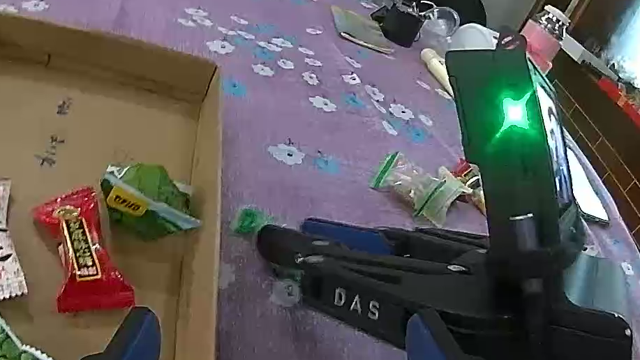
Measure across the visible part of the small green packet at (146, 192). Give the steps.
Actual span: about 3.8 cm
Opposite edges: (139, 163), (158, 237)
Apparent span = sqrt((158 - 139)^2 + (237 - 163)^2) = 76 px
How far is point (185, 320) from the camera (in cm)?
17.9
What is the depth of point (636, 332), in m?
0.322
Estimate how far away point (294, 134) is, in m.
0.339
